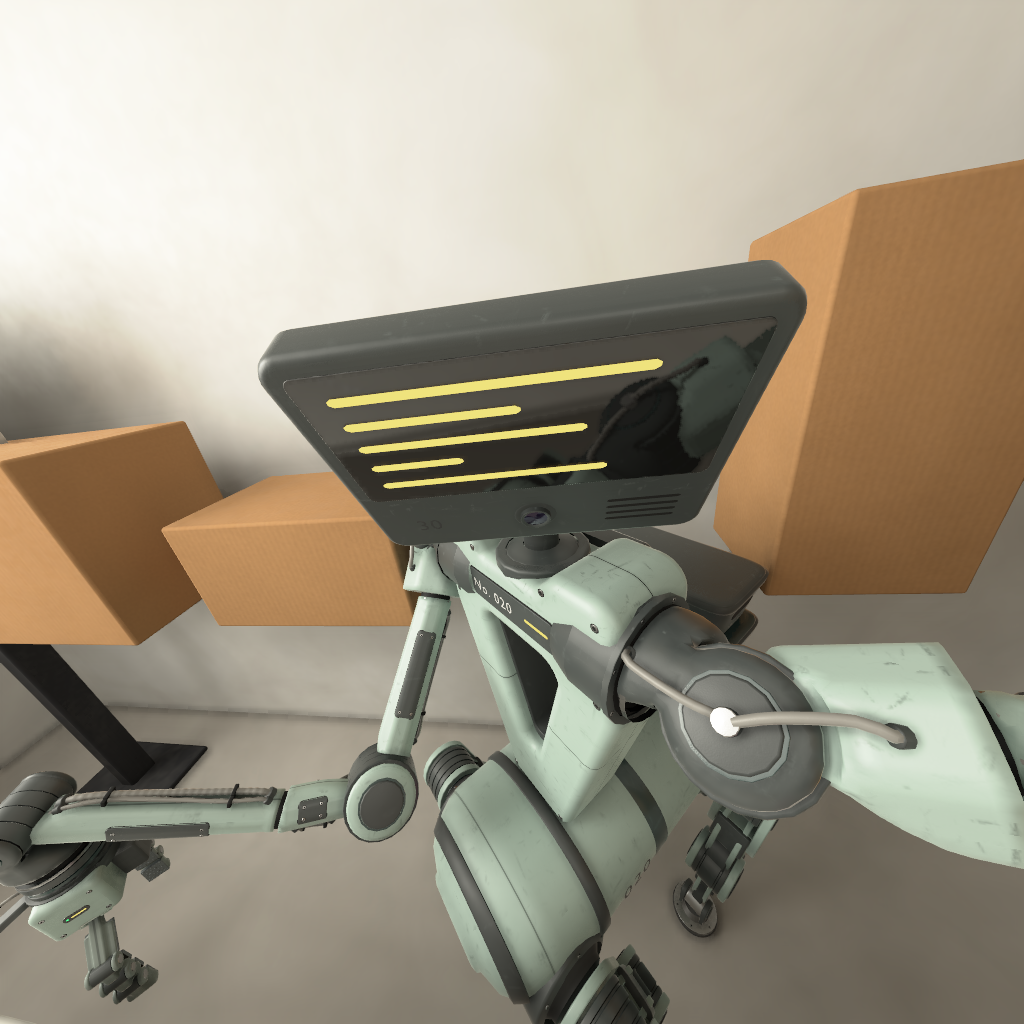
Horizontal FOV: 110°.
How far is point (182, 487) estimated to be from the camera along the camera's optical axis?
737 millimetres

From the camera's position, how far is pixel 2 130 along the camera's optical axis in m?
0.714

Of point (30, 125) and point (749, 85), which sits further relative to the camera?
point (30, 125)

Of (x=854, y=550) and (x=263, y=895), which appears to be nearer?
(x=854, y=550)

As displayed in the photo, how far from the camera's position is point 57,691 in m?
1.095

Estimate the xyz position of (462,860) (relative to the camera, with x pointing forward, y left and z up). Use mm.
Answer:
(480, 66, -465)

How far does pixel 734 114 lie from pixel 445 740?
1.737 meters

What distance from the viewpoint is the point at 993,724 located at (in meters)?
0.172

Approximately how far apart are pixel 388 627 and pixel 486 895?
828 millimetres

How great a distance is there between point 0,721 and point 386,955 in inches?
71.87

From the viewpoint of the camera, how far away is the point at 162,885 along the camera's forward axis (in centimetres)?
101.9

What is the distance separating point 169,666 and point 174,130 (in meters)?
1.708

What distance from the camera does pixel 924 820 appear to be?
0.166 metres

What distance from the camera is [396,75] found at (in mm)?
605

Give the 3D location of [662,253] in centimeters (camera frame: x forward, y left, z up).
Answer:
(66.2, -27.7, 47.6)

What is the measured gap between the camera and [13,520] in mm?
549

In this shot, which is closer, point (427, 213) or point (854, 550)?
point (854, 550)

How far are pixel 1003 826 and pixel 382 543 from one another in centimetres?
56.4

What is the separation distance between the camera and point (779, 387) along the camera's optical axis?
1.649 feet

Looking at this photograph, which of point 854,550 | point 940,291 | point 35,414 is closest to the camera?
point 940,291

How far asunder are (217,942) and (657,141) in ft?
6.509

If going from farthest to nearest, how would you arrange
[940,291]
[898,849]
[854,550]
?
1. [898,849]
2. [854,550]
3. [940,291]

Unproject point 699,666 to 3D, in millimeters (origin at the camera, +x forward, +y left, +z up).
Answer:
(234, -122, -100)
